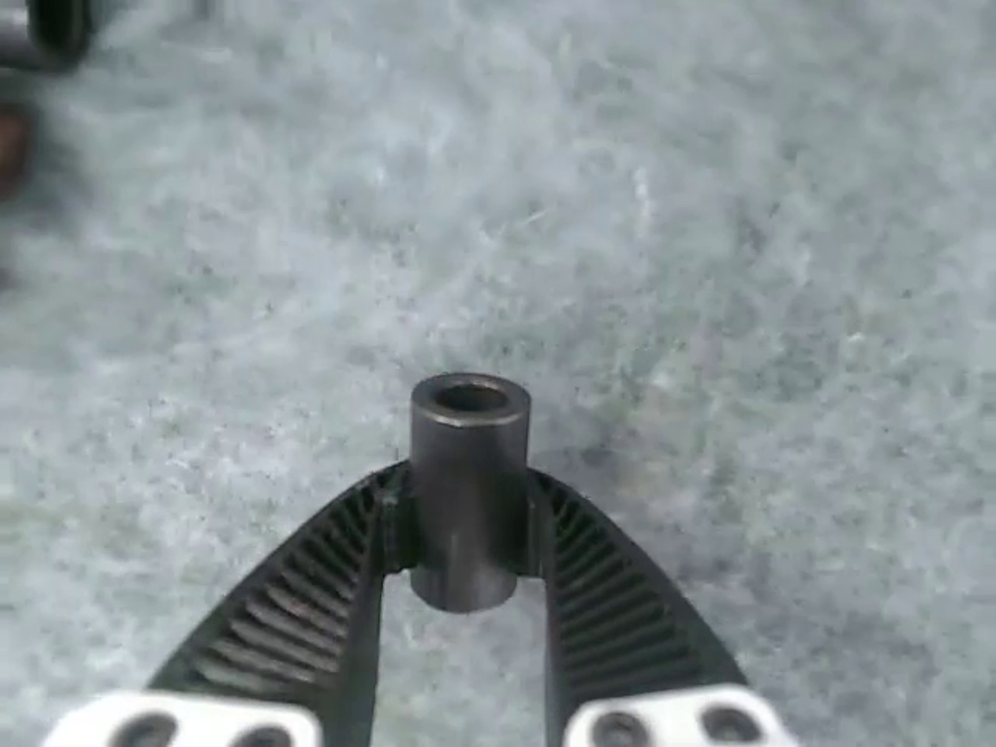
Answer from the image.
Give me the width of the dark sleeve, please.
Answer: 1.9 cm
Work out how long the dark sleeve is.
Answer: 3.9 cm
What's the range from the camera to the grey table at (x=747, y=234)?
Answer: 13.1 cm
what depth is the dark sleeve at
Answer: 10.4 cm
